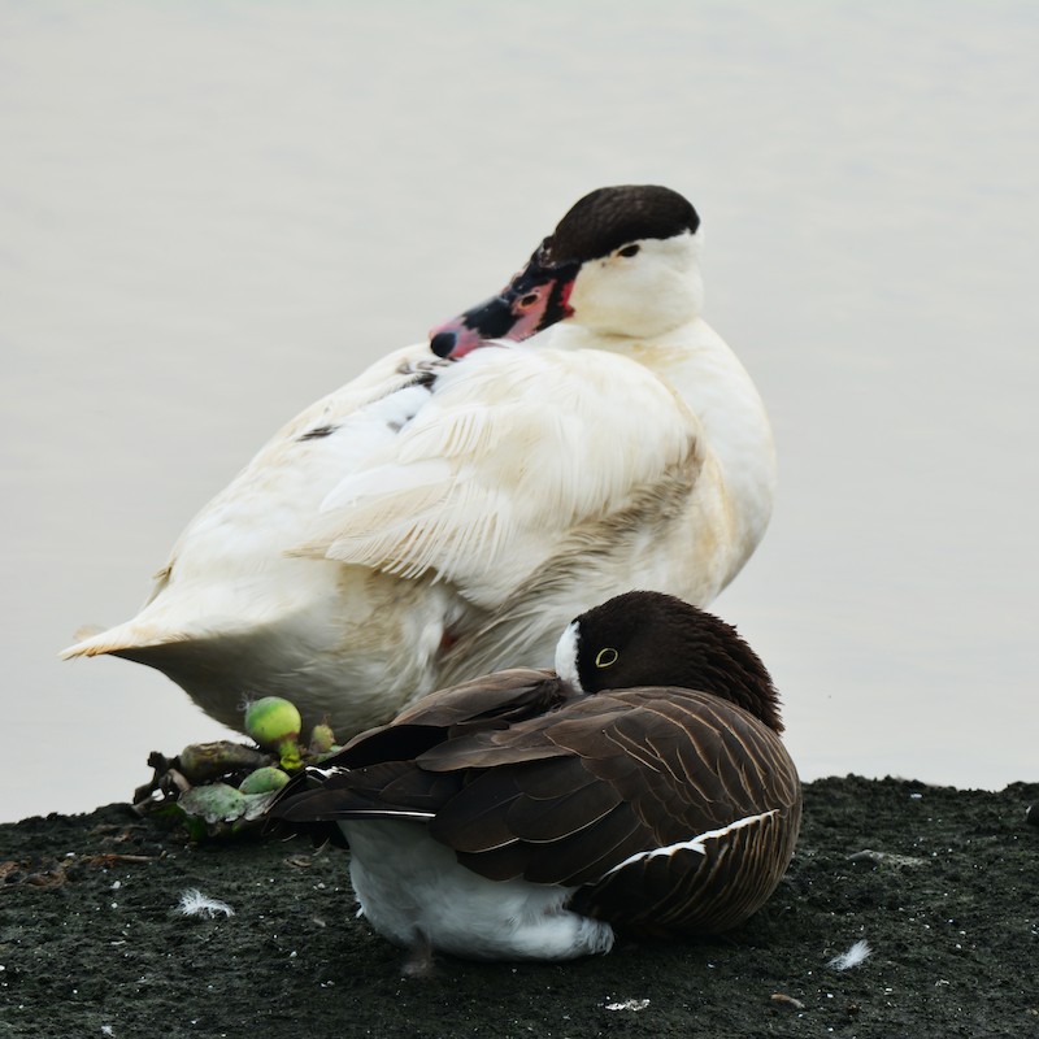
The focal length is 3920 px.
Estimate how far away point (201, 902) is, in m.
8.25
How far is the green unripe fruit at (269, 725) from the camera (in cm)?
958.6
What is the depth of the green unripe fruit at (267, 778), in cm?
937.5
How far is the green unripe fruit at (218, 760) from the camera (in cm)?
969.5
